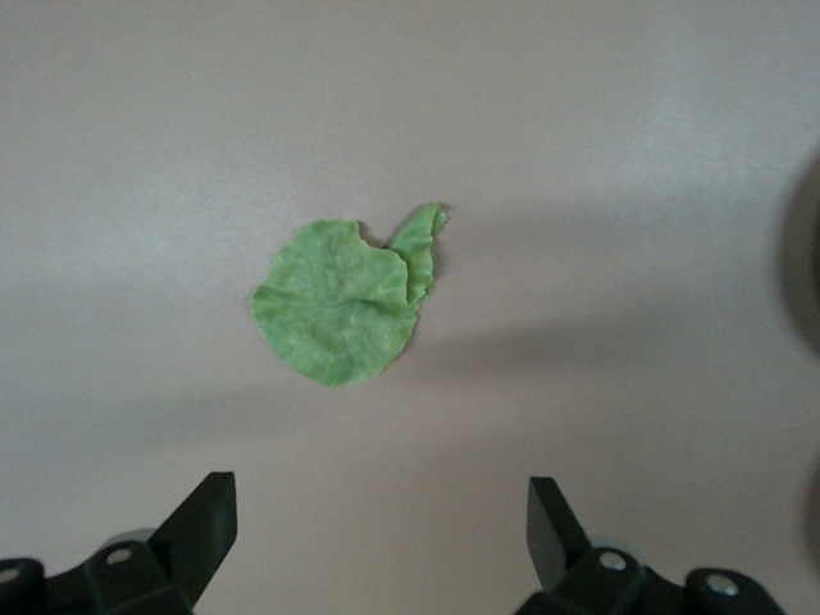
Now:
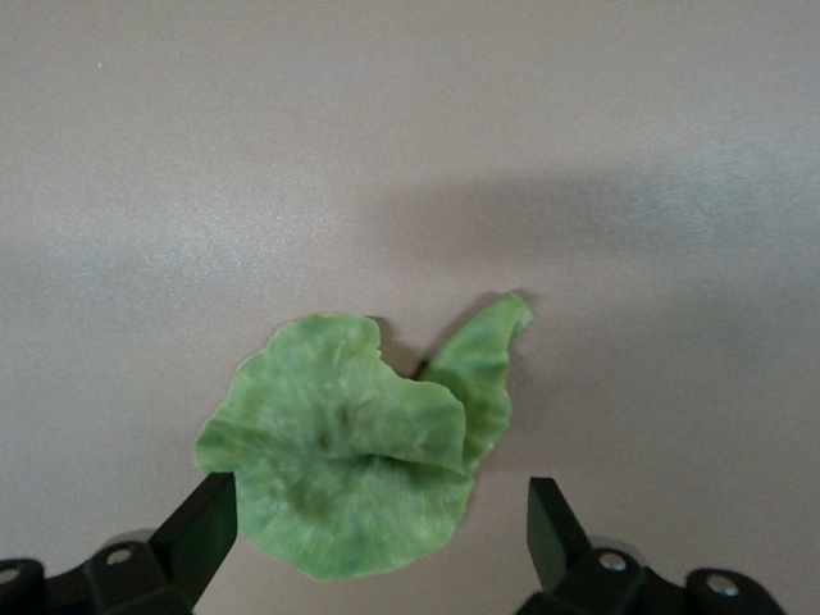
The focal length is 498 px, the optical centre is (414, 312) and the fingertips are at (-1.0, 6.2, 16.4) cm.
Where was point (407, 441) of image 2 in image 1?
[375, 285]
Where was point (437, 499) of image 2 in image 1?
[394, 327]
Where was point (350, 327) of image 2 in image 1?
[341, 227]
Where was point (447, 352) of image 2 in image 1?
[398, 238]
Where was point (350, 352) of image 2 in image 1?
[341, 241]
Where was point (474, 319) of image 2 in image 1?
[412, 218]
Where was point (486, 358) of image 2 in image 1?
[419, 240]
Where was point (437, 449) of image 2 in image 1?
[392, 291]
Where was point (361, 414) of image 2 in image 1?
[349, 274]
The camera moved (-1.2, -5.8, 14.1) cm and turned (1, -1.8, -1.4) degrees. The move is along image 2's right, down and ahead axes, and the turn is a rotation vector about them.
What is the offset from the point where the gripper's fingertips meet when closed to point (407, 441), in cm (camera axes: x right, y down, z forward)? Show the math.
Same point in image 1: (375, 285)
Lens distortion: small
Corrected for the turn = (375, 285) rotated by (-1, 1.8, 1.4) degrees = (391, 293)
Disparity in y = 293 − 441 = -148 px
Pixels from centre = 293 − 312 = -19 px
Depth = (focal length × move down − pixels from centre × move ahead) ÷ disparity = (498 × (-5.8) − (-19) × 14.1) ÷ (-148) = (-2888.4 − (-267.9)) ÷ (-148) = -2620.5 ÷ (-148) = 17.7 cm
Right of the camera = (x − centre x) × depth ÷ focal length = (407 − 414) × 17.7 ÷ 498 = -0.2 cm
Down from the camera = (y − centre y) × depth ÷ focal length = (441 − 312) × 17.7 ÷ 498 = 4.6 cm
From the fingertips = (right, down, depth) − fingertips = (-0.2, 4.6, 17.7) − (-1.0, 6.2, 16.4) = (0.8, -1.6, 1.3) cm
Between the fingers? maybe
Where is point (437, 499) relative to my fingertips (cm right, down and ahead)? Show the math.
Same point in image 1: (394, 327)
Lens distortion: small
Corrected for the turn = (394, 327) rotated by (-1, 1.8, 1.4) degrees = (409, 335)
Disparity in y = 335 − 499 = -164 px
Pixels from centre = 335 − 312 = 23 px
Depth = (focal length × move down − pixels from centre × move ahead) ÷ disparity = (498 × (-5.8) − 23 × 14.1) ÷ (-164) = (-2888.4 − 324.3) ÷ (-164) = -3212.7 ÷ (-164) = 19.6 cm
Right of the camera = (x − centre x) × depth ÷ focal length = (437 − 414) × 19.6 ÷ 498 = 0.9 cm
Down from the camera = (y − centre y) × depth ÷ focal length = (499 − 312) × 19.6 ÷ 498 = 7.4 cm
From the fingertips = (right, down, depth) − fingertips = (0.9, 7.4, 19.6) − (-1.0, 6.2, 16.4) = (1.9, 1.2, 3.2) cm
Between the fingers? no
